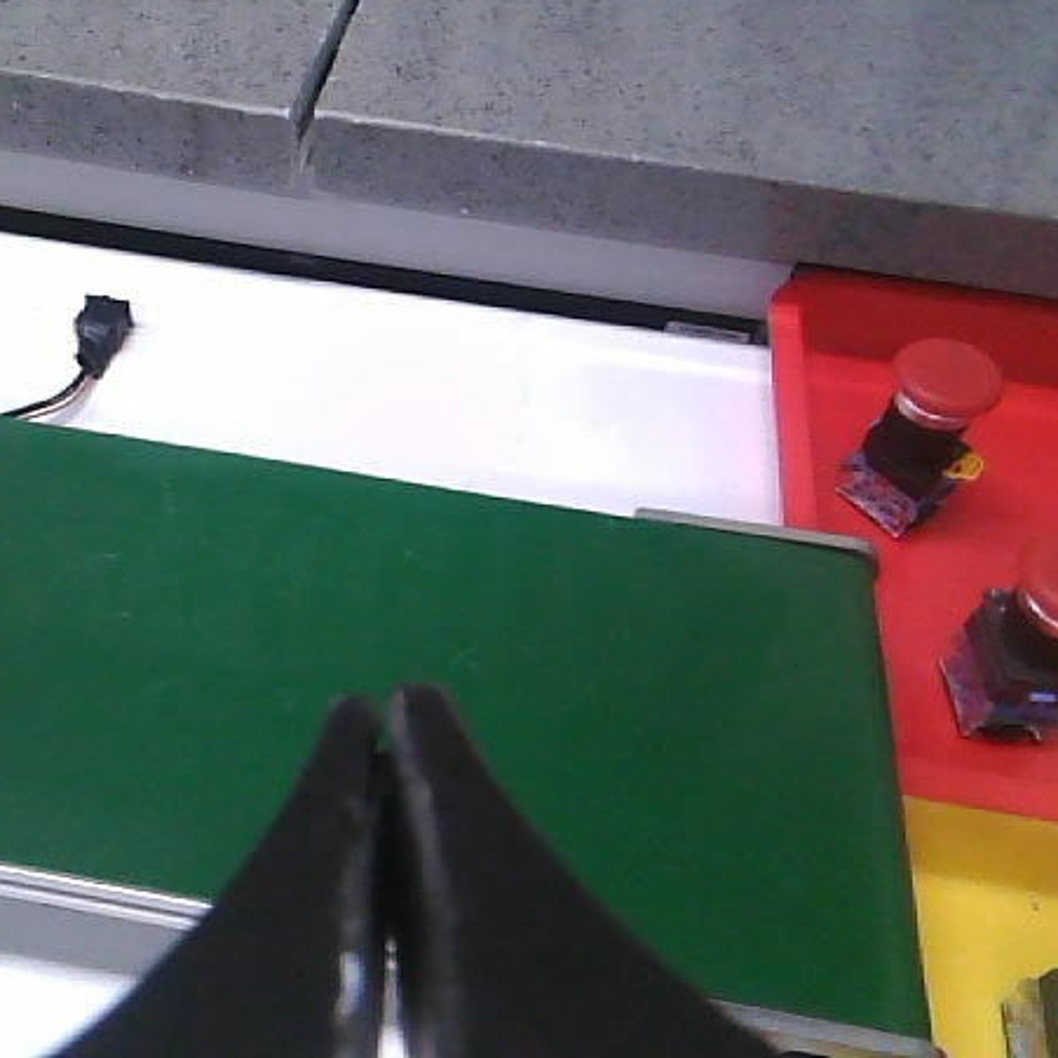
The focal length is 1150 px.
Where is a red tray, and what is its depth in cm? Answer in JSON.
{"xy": [1054, 442], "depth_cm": 50.4}
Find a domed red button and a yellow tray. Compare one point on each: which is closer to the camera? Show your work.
Domed red button: at (944, 376), depth: about 41.6 cm
Yellow tray: at (1023, 894), depth: about 37.1 cm
Comparison: 37.1 < 41.6
Closer to the camera: yellow tray
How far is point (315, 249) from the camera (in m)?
0.56
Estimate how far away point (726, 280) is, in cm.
52.7
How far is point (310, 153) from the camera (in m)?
0.50
